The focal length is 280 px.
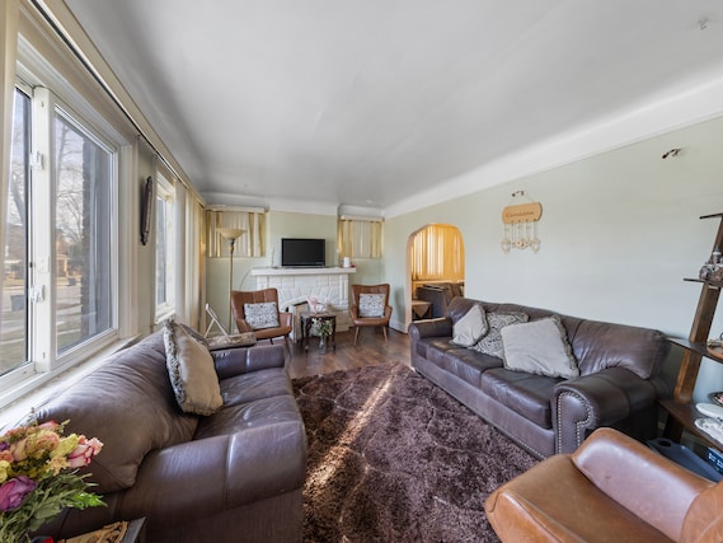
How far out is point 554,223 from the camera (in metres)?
2.57

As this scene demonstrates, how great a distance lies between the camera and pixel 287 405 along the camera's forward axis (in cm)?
168

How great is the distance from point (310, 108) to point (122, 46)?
1.06 metres

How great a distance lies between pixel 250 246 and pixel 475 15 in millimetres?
4478

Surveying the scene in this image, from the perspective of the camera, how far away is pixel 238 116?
227 centimetres

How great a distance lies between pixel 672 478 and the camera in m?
0.92

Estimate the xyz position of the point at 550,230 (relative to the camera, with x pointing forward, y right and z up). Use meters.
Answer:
(2.61, 1.87, 0.40)

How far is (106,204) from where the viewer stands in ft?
6.55

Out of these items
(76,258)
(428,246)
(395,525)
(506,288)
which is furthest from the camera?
(428,246)

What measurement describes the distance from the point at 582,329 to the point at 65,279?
11.3 ft

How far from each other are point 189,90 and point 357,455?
8.78 ft

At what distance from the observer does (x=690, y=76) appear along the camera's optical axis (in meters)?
1.58

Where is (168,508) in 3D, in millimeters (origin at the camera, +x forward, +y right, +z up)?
(948, -628, -777)

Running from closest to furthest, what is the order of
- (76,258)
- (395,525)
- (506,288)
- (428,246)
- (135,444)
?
(135,444), (395,525), (76,258), (506,288), (428,246)

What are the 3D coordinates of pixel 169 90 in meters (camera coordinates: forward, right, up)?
(1.95, -1.28, 1.22)

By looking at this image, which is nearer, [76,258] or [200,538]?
[200,538]

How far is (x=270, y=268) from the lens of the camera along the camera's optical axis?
15.8ft

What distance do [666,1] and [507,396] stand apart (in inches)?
86.6

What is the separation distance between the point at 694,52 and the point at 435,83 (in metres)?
1.38

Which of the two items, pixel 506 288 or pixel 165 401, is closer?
pixel 165 401

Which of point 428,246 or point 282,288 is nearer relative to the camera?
point 282,288

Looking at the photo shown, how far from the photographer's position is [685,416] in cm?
141

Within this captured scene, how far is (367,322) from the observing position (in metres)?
4.32
